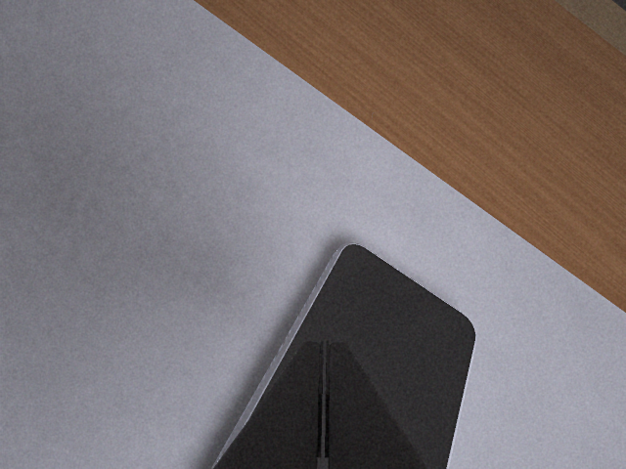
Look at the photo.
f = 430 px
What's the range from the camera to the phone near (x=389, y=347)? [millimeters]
Its depth is about 176 millimeters.
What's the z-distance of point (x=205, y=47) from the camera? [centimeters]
Maybe 24.1 centimeters.
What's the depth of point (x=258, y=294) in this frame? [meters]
I'd estimate 0.175 meters.
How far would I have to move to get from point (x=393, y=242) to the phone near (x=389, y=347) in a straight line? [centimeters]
approx 6.1 centimeters
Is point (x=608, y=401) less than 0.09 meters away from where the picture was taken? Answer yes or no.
no
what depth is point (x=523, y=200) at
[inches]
Somewhere near 11.2 inches.
